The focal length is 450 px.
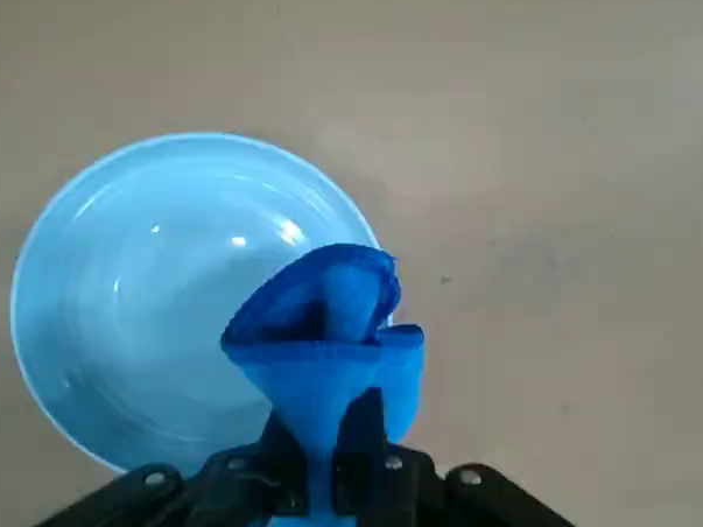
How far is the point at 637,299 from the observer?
31.7cm

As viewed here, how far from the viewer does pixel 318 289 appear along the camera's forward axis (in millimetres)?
144

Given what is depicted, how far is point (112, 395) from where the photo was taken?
0.256m

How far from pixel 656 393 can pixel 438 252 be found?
0.207m

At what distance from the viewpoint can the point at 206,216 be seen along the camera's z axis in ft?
0.834

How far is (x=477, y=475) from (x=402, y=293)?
0.192 metres

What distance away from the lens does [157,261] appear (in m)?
0.253

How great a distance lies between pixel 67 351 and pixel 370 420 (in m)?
0.202

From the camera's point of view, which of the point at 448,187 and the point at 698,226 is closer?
the point at 448,187

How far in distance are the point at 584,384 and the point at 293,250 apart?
0.229 meters

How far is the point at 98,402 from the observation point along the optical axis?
0.253 m

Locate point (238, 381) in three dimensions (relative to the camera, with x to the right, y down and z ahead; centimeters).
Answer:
(-6.8, 7.1, 26.9)

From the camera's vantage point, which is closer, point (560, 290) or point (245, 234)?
point (245, 234)

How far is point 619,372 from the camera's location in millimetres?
322

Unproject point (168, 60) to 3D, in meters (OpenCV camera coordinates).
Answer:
(-0.100, -0.111, 0.248)

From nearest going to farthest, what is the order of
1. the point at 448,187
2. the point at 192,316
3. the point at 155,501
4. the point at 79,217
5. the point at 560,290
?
1. the point at 155,501
2. the point at 79,217
3. the point at 192,316
4. the point at 448,187
5. the point at 560,290

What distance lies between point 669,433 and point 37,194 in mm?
456

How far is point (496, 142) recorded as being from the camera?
0.933 feet

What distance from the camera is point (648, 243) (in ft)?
1.025

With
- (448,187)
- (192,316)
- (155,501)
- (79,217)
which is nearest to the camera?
(155,501)

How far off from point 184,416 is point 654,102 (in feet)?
1.194

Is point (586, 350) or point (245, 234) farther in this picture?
point (586, 350)

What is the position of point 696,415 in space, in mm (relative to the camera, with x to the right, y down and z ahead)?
(267, 118, 339)
